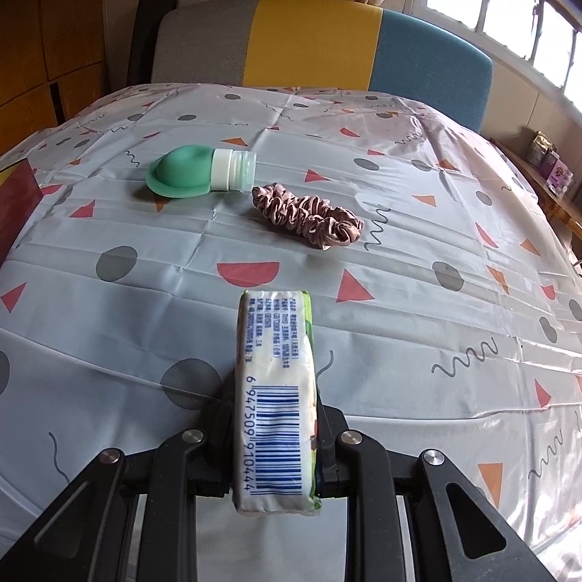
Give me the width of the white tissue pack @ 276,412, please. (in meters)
0.025 meters.
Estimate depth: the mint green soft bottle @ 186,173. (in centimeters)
18.3 centimeters.
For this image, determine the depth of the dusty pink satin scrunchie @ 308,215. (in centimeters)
18.5 centimeters.
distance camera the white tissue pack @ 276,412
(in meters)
0.077 meters.
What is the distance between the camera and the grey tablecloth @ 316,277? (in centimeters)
16.9 centimeters.
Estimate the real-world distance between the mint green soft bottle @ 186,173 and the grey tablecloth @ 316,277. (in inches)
4.9 inches.
